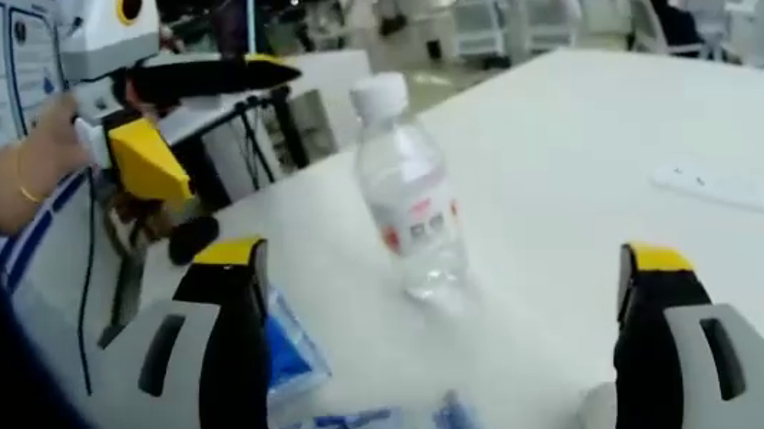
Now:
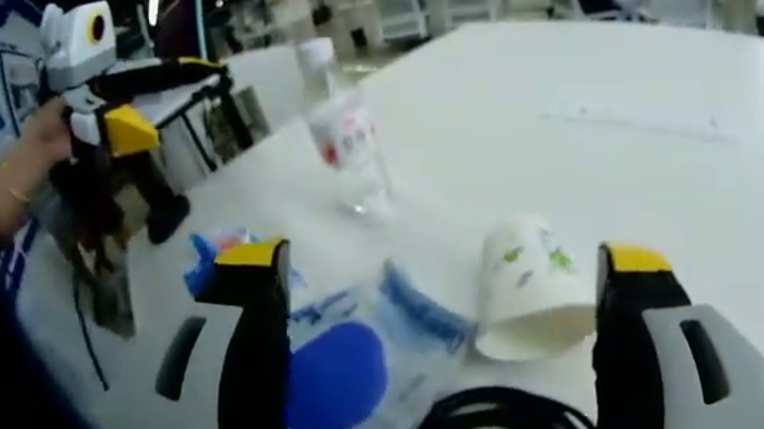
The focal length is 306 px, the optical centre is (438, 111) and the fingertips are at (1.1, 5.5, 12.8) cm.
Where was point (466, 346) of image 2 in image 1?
out of view
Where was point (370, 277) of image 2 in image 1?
[424, 401]
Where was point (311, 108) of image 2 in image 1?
[370, 175]
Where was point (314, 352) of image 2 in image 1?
out of view
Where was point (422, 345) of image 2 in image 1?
out of view
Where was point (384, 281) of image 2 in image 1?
[442, 413]
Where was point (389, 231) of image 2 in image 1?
[453, 336]
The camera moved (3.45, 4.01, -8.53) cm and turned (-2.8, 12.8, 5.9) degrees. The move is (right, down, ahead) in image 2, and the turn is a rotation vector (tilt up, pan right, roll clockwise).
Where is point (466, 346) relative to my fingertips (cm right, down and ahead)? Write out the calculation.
In image 1: out of view, so can't triangulate
Depth by eye ≈ 13.7 cm
Right of the camera ≈ 1.6 cm
Down from the camera ≈ 13.5 cm
From the fingertips = (right, down, depth) - fingertips = (1.6, 13.5, 13.7) - (1.1, 5.5, 12.8) = (0.5, 8.0, 0.9) cm
Would the fingertips close on that exact spot? no
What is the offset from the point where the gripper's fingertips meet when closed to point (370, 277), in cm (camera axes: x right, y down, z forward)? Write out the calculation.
In image 1: (424, 401)
Lens distortion: too large to triangulate
Depth by eye ≈ 22.3 cm
Right of the camera ≈ -5.7 cm
Down from the camera ≈ 13.8 cm
From the fingertips = (right, down, depth) - fingertips = (-5.7, 13.8, 22.3) - (1.1, 5.5, 12.8) = (-6.8, 8.3, 9.5) cm
Would the fingertips close on that exact spot? no
